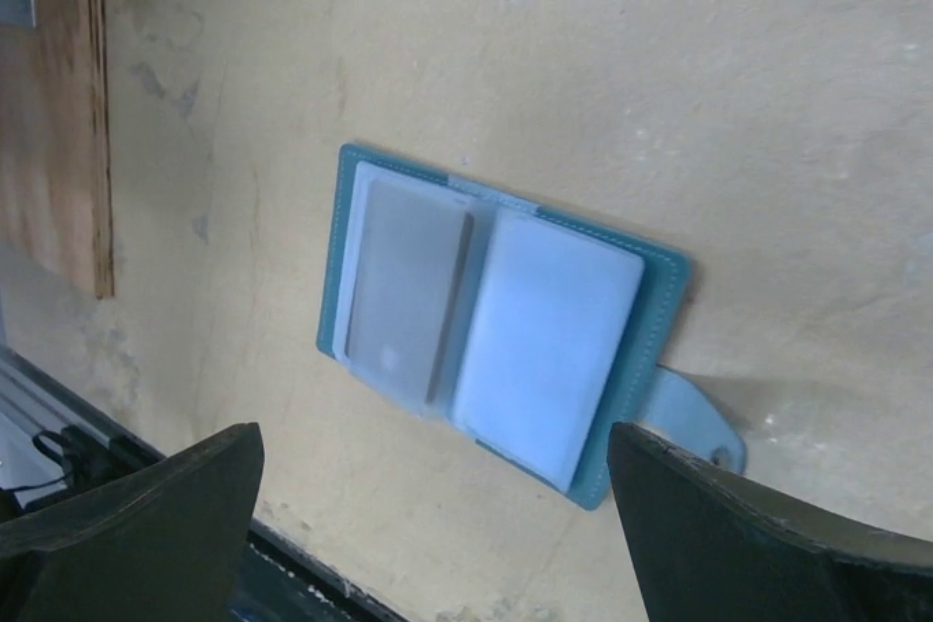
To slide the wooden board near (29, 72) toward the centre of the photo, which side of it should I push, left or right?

Left.

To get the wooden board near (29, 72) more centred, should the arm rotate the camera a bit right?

No.

